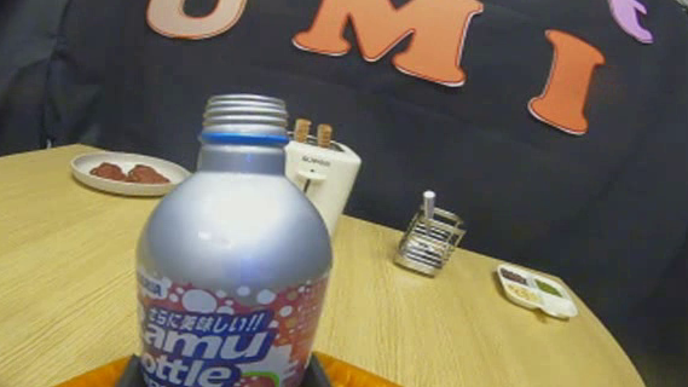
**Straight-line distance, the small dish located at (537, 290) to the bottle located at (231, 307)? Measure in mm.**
Best guess: 594 millimetres.

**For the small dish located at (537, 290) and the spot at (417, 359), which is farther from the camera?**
It's the small dish located at (537, 290).

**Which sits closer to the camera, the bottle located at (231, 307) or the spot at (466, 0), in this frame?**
I'd say the bottle located at (231, 307).

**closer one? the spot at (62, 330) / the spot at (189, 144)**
The spot at (62, 330) is closest.

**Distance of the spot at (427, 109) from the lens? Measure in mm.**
The spot at (427, 109) sits about 735 millimetres away.

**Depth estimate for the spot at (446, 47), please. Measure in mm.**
Looks like 707 millimetres.

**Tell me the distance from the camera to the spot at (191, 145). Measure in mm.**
Around 832 millimetres.

